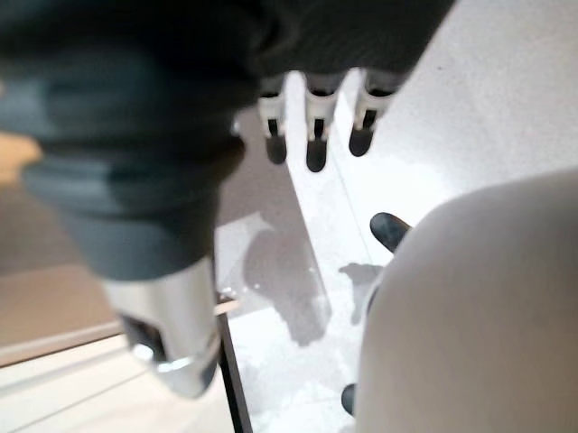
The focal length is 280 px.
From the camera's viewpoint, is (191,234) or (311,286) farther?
(311,286)

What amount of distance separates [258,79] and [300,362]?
0.672 meters

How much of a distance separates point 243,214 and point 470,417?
2.005 feet

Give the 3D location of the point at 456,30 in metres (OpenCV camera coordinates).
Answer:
(0.362, -0.401, 0.569)

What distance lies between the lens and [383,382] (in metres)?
0.144

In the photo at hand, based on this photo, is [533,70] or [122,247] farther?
[533,70]

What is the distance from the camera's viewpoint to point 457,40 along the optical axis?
1.865ft

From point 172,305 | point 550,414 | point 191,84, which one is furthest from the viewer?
point 550,414

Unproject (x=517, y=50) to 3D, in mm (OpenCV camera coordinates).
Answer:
(461, -343, 538)

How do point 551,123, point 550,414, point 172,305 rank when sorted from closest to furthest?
point 172,305 → point 550,414 → point 551,123

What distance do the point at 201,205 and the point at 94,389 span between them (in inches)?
17.48

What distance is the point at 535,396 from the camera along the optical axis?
0.107m

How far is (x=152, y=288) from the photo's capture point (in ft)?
0.233

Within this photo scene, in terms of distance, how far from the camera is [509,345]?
119 mm

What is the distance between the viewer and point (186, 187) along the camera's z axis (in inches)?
2.30

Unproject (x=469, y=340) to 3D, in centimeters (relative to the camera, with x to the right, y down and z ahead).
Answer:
(8.7, 4.9, 12.8)

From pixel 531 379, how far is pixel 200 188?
0.142 m

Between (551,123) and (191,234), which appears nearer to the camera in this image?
(191,234)

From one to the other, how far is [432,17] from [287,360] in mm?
682

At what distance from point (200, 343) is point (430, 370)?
107 mm

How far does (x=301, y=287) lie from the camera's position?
646 millimetres

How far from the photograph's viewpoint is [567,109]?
513 millimetres

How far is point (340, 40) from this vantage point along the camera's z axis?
0.063 meters
